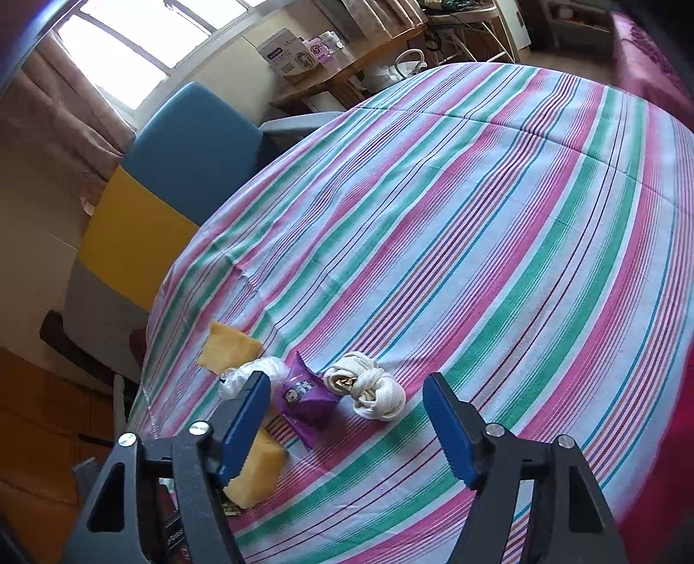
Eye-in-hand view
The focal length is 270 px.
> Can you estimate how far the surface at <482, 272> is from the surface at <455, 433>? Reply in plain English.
Estimated: 0.130 meters.
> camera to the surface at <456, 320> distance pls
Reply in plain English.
It's 0.170 meters away.
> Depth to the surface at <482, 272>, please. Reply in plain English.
It's 0.171 meters away.
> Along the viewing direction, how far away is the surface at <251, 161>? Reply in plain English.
Somewhere near 0.743 meters.
